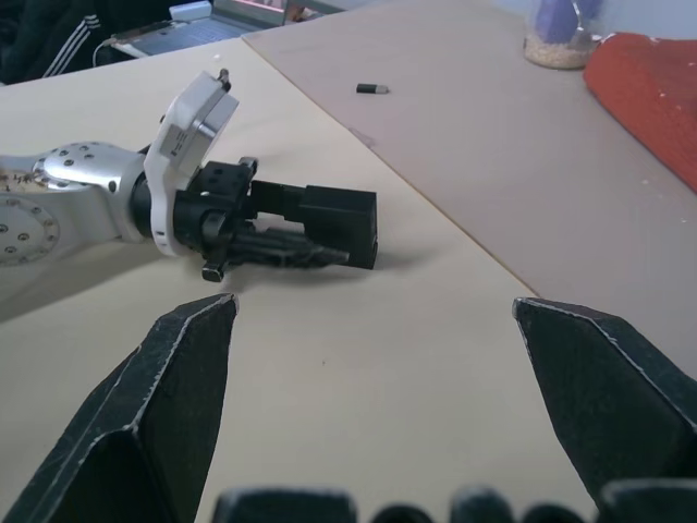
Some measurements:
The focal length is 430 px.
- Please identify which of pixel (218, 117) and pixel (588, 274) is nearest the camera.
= pixel (218, 117)
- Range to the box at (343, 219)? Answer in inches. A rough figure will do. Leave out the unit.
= 10
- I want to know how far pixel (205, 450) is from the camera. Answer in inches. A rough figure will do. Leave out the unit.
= 3
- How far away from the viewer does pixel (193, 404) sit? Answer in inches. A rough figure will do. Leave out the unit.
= 3
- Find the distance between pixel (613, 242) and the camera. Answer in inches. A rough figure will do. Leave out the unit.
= 12
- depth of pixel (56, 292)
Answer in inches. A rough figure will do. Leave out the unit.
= 11
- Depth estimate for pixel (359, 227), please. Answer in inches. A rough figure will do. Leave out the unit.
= 10
